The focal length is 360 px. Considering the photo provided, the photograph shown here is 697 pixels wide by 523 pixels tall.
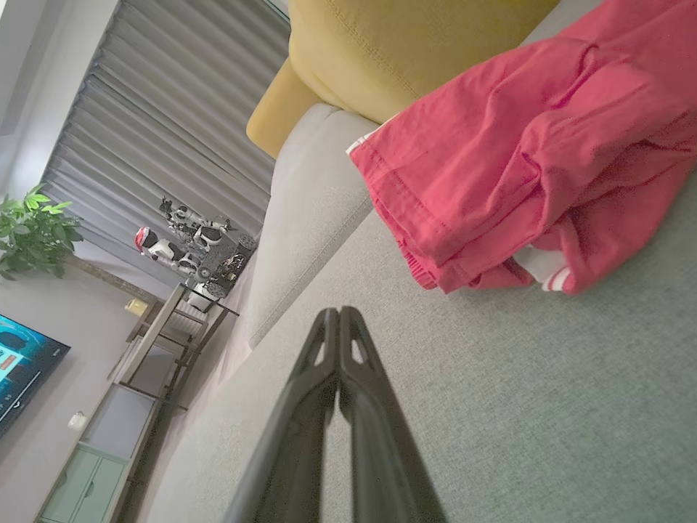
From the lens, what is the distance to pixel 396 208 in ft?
0.740

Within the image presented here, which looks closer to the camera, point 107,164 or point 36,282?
point 36,282

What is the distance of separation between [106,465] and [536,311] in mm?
2596

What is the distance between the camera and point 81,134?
343.9cm

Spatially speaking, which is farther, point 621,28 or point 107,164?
point 107,164

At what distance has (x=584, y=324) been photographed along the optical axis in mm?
171

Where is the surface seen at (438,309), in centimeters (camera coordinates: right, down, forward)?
(6.2, 3.3, 24.8)

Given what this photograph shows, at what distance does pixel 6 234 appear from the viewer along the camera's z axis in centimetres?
284.7

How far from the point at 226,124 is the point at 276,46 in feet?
2.801

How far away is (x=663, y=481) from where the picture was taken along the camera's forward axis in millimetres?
121

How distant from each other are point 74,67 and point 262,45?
1.713m

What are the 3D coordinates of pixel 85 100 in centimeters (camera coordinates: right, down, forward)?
(-248.6, -152.4, 334.1)

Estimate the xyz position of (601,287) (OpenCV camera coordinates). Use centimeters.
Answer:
(12.2, 1.3, 17.4)

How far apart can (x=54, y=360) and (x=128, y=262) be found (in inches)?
66.96

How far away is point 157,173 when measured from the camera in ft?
12.052

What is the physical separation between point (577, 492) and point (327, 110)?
2.018 meters

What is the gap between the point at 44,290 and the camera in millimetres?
2952

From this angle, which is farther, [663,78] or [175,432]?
[175,432]

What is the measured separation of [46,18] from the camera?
285.5 cm

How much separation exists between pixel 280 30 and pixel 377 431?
394.4 cm

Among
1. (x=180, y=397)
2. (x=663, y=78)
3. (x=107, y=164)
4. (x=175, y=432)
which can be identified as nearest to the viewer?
(x=663, y=78)

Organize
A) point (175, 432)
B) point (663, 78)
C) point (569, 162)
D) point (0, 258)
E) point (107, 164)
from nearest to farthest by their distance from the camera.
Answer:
point (569, 162)
point (663, 78)
point (175, 432)
point (0, 258)
point (107, 164)

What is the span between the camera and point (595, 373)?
0.513 feet
